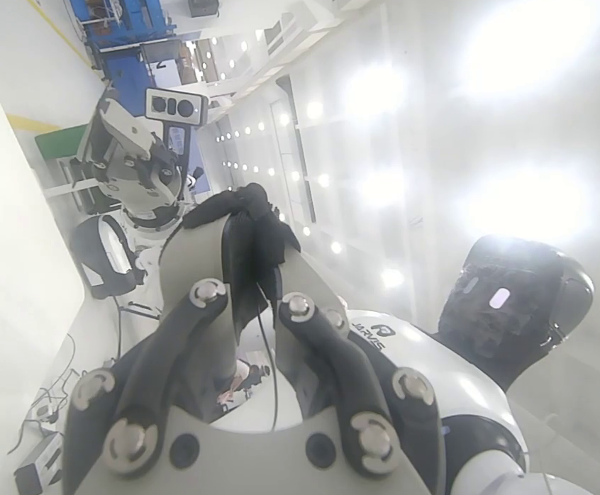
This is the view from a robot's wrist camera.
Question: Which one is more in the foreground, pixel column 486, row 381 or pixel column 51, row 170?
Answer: Pixel column 486, row 381

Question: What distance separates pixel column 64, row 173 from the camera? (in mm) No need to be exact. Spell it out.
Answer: Two thousand four hundred twenty-six millimetres

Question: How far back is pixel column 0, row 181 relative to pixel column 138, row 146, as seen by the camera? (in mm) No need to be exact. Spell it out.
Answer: Three hundred six millimetres

